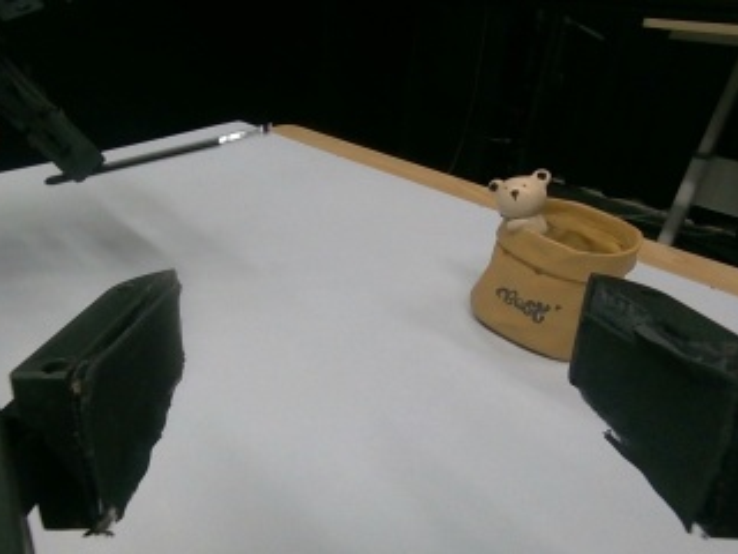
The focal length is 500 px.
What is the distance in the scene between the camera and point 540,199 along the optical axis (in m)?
0.293

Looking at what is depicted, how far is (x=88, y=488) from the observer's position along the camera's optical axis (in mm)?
64

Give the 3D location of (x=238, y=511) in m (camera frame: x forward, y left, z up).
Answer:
(0.215, 0.058, -0.103)

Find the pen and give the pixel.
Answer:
(174, 148)

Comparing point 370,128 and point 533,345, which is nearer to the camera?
point 533,345

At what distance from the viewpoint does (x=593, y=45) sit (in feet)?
6.386

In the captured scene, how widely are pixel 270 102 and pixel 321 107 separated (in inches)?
7.39

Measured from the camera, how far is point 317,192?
0.513m

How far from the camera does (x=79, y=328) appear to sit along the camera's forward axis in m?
0.070

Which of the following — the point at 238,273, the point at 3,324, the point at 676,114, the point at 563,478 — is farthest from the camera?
the point at 676,114

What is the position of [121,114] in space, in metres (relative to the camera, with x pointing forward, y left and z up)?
(1.086, 0.562, 0.369)

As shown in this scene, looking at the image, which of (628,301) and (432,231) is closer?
(628,301)

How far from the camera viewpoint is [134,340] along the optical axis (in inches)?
2.90

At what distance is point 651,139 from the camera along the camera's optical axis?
6.526ft

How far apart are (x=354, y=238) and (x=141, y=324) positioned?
362 mm

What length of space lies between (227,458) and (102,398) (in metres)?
0.190

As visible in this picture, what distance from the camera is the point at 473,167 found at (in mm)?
1687

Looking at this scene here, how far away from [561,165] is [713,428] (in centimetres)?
237.1
